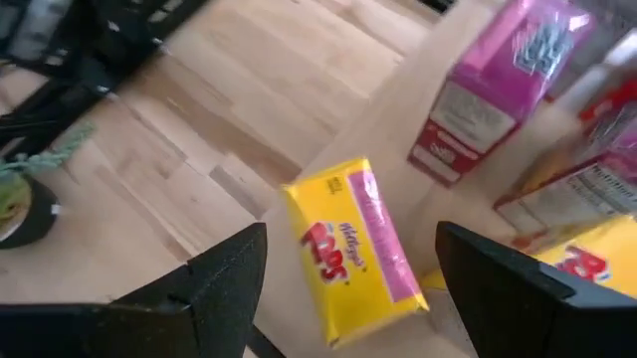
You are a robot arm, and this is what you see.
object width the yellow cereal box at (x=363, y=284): 40 mm
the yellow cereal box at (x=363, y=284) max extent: 66 mm
